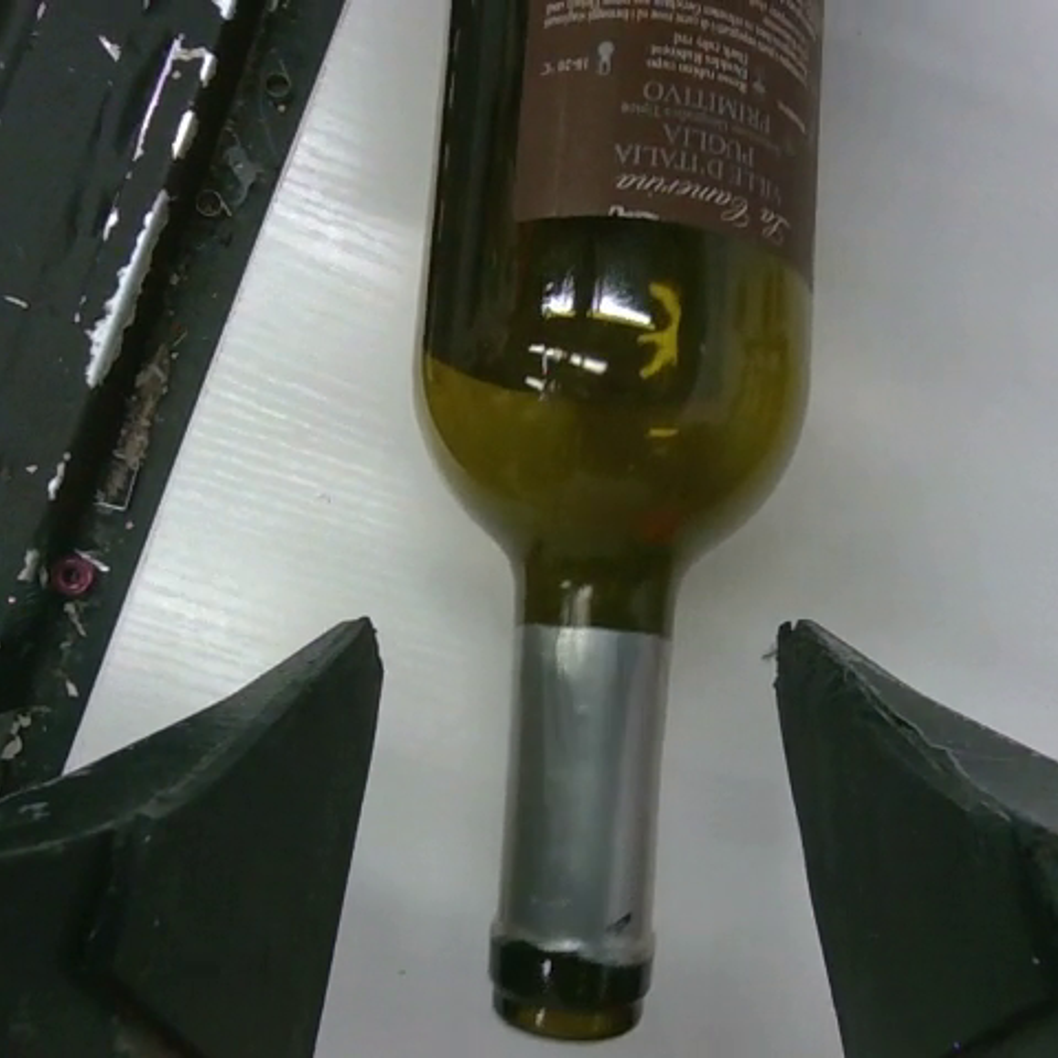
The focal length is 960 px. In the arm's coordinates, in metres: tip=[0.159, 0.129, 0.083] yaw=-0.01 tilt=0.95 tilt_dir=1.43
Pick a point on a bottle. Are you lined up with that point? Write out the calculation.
Bottle: at (613, 358)
Spot straight below the gripper: (566, 636)
Gap right in the image ≈ 0.005 m
Gap up in the image ≈ 0.044 m
Image right, in the arm's axes = (cos(yaw), sin(yaw)) = (cos(-0.01), sin(-0.01)) = (1.000, -0.010)
Image up, in the arm's axes = (-sin(yaw), cos(yaw)) = (0.010, 1.000)
Move = gap right × image right + gap up × image up = 0.005 × (1.000, -0.010) + 0.044 × (0.010, 1.000) = (0.005, 0.044) m
Target = tip + move = (0.159, 0.129) + (0.005, 0.044) = (0.164, 0.173) m
Length of the move = √(0.005² + 0.044²) = 0.044 m
Lined up (within 0.02 m)? 0.044 ≥ 0.02, so no
